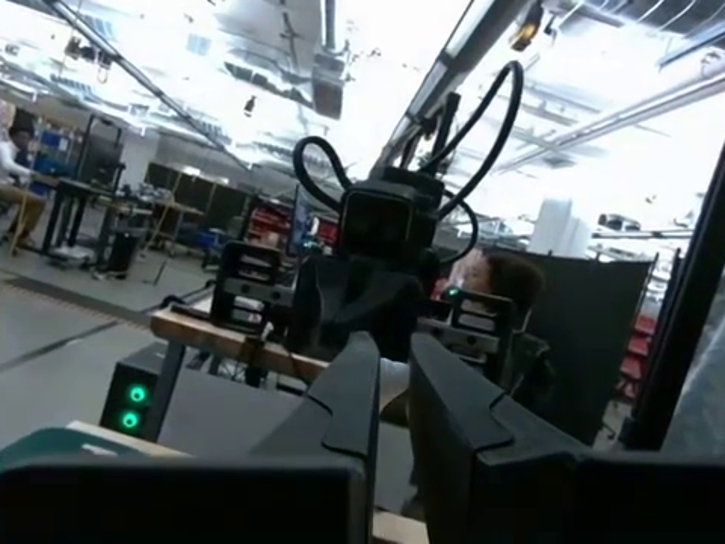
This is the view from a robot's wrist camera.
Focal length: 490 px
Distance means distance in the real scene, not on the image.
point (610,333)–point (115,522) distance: 3.62 metres
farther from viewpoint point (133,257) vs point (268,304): Point (133,257)
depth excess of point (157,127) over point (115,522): 5.24 metres
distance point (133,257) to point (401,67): 3.66 metres
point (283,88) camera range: 4.96 metres
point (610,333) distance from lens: 3.23 metres
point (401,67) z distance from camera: 4.10 metres
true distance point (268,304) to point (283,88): 5.07 metres
